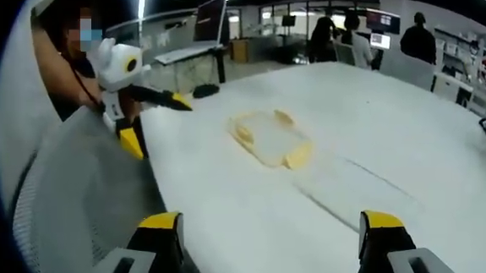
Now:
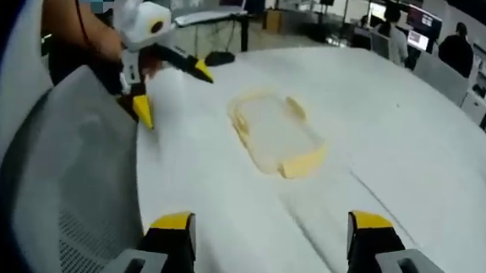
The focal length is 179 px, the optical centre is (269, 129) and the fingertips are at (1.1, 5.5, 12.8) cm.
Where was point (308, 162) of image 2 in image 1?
[305, 154]
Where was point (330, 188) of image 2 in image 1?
[328, 171]
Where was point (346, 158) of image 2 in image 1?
[334, 148]
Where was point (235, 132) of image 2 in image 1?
[237, 143]
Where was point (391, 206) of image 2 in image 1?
[384, 175]
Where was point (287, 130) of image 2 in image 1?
[281, 135]
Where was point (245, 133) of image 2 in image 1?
[248, 142]
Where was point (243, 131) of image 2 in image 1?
[246, 140]
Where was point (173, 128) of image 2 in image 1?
[182, 150]
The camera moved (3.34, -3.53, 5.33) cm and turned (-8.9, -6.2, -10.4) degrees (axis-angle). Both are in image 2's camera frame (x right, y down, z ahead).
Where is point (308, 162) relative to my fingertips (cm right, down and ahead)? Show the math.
In image 1: (305, 154)
Lens distortion: small
Without the rotation = (305, 154) rotated by (8.9, 6.2, 10.4) degrees = (322, 134)
Parallax in y = 134 − 162 = -28 px
Pixels from centre = 134 − 129 = 5 px
Depth = (focal length × move down − pixels from centre × move ahead) ÷ parallax = (179 × (-3.53) − 5 × 5.33) ÷ (-28) = (-631.87 − 26.65) ÷ (-28) = -658.52 ÷ (-28) = 23.5 cm
Right of the camera ≈ 5.2 cm
Down from the camera ≈ 4.5 cm
From the fingertips = (right, down, depth) − fingertips = (5.2, 4.5, 23.5) − (1.1, 5.5, 12.8) = (4.1, -1.0, 10.7) cm
Between the fingers? no
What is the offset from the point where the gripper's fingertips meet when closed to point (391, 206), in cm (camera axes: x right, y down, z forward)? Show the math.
In image 1: (384, 175)
Lens distortion: too large to triangulate
Estimated depth ≈ 18.7 cm
Right of the camera ≈ 16.7 cm
Down from the camera ≈ 10.6 cm
From the fingertips = (right, down, depth) − fingertips = (16.7, 10.6, 18.7) − (1.1, 5.5, 12.8) = (15.6, 5.1, 5.9) cm
Between the fingers? no
